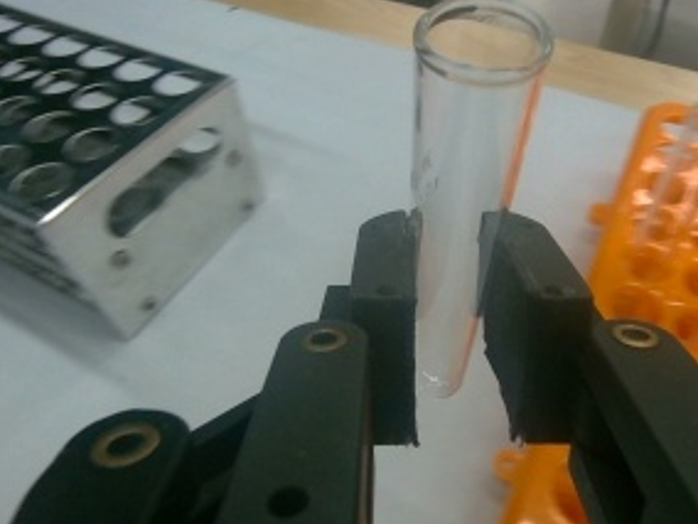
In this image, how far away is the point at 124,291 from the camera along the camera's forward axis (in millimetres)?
233

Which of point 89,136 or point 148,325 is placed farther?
point 148,325

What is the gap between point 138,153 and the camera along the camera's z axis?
21.3cm

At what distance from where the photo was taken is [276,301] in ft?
0.83

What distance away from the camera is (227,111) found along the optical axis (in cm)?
24.6

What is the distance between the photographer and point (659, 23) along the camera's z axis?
49.79 inches

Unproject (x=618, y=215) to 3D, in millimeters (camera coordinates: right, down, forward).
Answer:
(107, -19, 201)

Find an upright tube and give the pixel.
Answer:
[465, 178]

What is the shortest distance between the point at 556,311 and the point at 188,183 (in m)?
0.20

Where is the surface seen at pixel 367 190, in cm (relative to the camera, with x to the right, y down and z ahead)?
(1.1, -3.9, 29.4)

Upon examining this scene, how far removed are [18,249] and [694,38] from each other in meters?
1.91

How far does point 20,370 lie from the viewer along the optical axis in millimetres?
243

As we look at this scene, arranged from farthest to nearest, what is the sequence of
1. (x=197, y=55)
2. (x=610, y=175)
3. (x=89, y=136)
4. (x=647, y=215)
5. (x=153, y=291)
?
(x=197, y=55)
(x=610, y=175)
(x=153, y=291)
(x=89, y=136)
(x=647, y=215)

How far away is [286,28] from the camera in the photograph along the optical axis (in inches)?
16.29

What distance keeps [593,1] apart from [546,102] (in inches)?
71.85

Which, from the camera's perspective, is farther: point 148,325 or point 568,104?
point 568,104

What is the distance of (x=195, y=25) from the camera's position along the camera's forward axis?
1.401 ft
